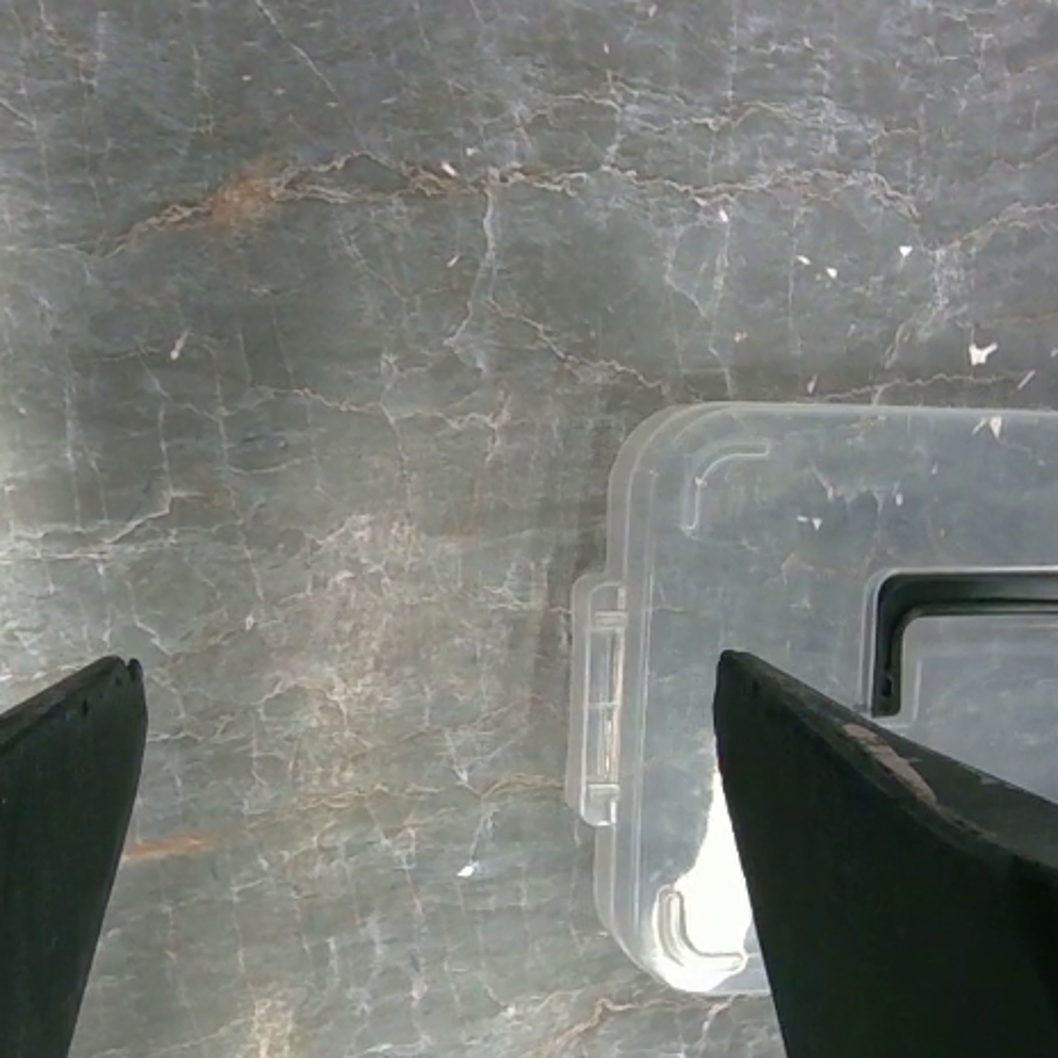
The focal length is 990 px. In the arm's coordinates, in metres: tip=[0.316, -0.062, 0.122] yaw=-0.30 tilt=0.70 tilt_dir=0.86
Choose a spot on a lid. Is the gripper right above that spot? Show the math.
Lid: at (1022, 575)
Going straight down, the gripper lands at: (291, 520)
Gap right in the image ~ 0.254 m
Gap up in the image ~ -0.041 m
Image right, in the arm's axes = (cos(yaw), sin(yaw)) = (cos(-0.30), sin(-0.30)) = (0.955, -0.296)
Image up, in the arm's axes = (-sin(yaw), cos(yaw)) = (0.296, 0.955)
Move = gap right * image right + gap up * image up = 0.254 * (0.955, -0.296) + (-0.041) * (0.296, 0.955) = (0.230, -0.114) m
Target = tip + move = (0.316, -0.062) + (0.230, -0.114) = (0.546, -0.176) m
Length of the move = sqrt(0.230**2 + (-0.114)**2) = 0.257 m
Lined up (within 0.02 m)? 0.257 >= 0.02, so no
